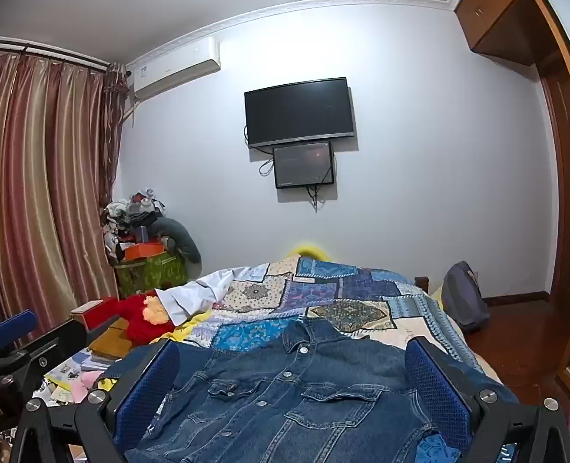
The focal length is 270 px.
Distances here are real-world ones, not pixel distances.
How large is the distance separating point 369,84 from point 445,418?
202.7 cm

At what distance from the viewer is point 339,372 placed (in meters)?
0.469

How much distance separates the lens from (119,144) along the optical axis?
2151mm

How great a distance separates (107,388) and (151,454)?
28.5 centimetres

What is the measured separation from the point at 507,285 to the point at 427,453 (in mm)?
2134

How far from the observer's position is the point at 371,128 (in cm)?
170.1

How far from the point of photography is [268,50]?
1.774 meters

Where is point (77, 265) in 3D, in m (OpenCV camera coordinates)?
(-1.600, 0.210, 1.589)

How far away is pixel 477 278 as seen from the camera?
1642 mm

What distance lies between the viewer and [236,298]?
0.992 m

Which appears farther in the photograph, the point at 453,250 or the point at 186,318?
the point at 453,250

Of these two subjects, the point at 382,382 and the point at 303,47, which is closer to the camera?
the point at 382,382

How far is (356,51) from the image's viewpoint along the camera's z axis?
64.06 inches

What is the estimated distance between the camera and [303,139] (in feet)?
5.798

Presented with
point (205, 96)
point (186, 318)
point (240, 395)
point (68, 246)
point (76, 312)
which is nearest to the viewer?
point (240, 395)

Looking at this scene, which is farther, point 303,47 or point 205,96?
point 205,96

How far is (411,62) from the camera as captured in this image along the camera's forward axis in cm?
154.4

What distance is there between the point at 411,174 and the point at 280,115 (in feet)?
3.293

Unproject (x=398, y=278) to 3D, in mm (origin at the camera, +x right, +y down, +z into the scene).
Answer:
(462, 185, 1008)

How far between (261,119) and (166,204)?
108.5cm

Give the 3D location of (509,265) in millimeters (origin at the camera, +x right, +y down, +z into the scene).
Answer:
(1783, 209, 1553)

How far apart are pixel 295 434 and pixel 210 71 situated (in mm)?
2404

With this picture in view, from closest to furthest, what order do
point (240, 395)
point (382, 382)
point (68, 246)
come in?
point (382, 382) < point (240, 395) < point (68, 246)
